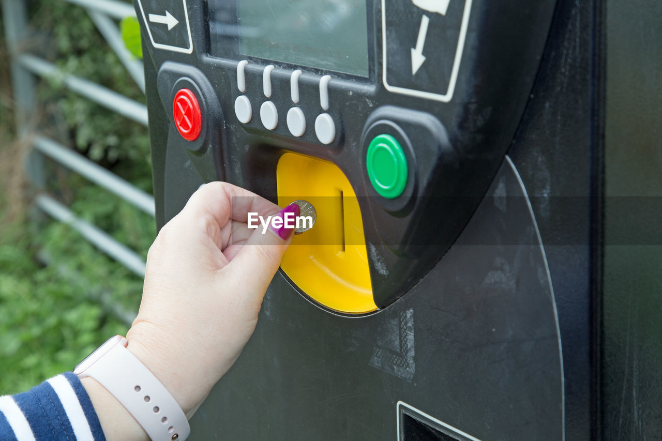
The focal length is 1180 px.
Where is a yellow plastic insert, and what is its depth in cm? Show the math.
Pixel: (329, 236)
Endpoints: (304, 155), (350, 313)
Apparent size = √((350 - 304)² + (313 - 155)²) = 165 px
True size ≈ 11.5 cm
Depth = focal length · true size / apparent size = 1180 · 11.5 / 165 = 82.2 cm
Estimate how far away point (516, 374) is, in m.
0.703
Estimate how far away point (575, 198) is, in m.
0.663
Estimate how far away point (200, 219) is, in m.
0.803
